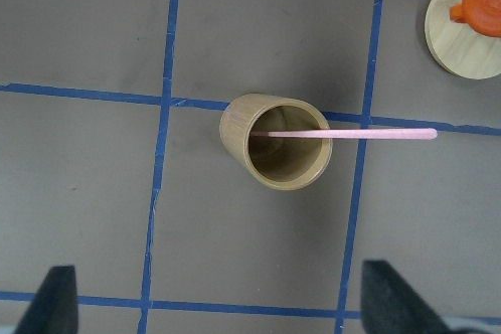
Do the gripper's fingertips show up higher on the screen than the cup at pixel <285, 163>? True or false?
False.
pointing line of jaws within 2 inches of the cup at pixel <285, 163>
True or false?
False.
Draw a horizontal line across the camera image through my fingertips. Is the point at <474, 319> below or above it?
In the camera image, the point at <474, 319> is below the fingertips.
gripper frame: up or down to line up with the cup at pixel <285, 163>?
The gripper should go down.
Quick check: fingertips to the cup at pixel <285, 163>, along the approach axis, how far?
It's 31.7 centimeters.
